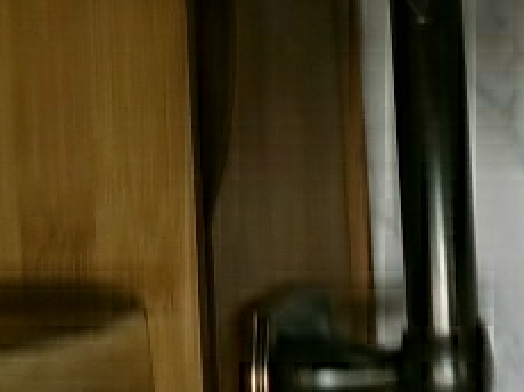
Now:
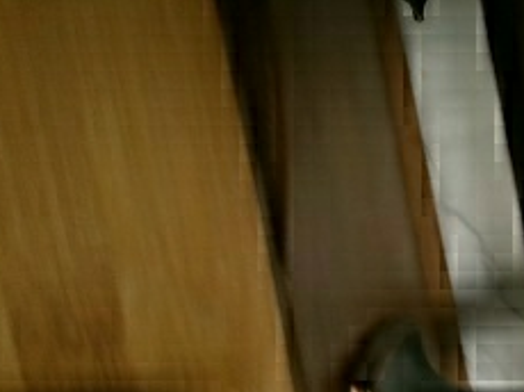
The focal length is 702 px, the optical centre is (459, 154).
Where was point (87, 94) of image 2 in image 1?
[97, 77]
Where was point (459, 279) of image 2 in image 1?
[383, 279]
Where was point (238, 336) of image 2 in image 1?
[168, 250]
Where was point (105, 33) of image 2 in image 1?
[115, 38]
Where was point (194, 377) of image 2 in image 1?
[135, 275]
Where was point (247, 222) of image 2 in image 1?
[185, 173]
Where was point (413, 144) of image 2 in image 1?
[357, 161]
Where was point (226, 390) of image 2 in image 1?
[154, 287]
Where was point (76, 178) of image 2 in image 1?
[80, 131]
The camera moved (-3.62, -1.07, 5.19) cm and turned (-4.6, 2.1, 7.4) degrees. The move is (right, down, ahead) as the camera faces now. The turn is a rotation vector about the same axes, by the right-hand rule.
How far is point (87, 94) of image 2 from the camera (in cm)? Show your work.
Match in image 1: (97, 77)
Lens distortion: small
With the camera's turn undone = (97, 77) rotated by (4.6, -2.1, -7.4) degrees = (49, 68)
Shift in x = 49 - 87 = -38 px
Pixels from centre = 49 - 459 = -410 px
Depth = (focal length * move right - pixels from centre * move ahead) / shift = (702 * (-3.62) - (-410) * 5.19) / (-38) = (-2541.24 - (-2127.9)) / (-38) = -413.34 / (-38) = 10.9 cm
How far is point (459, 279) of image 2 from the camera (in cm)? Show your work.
Match in image 1: (383, 279)
Lens distortion: small
With the camera's turn undone = (383, 279) rotated by (4.6, -2.1, -7.4) degrees = (371, 232)
Shift in x = 371 - 459 = -88 px
Pixels from centre = 371 - 459 = -88 px
Depth = (focal length * move right - pixels from centre * move ahead) / shift = (702 * (-3.62) - (-88) * 5.19) / (-88) = (-2541.24 - (-456.72)) / (-88) = -2084.52 / (-88) = 23.7 cm
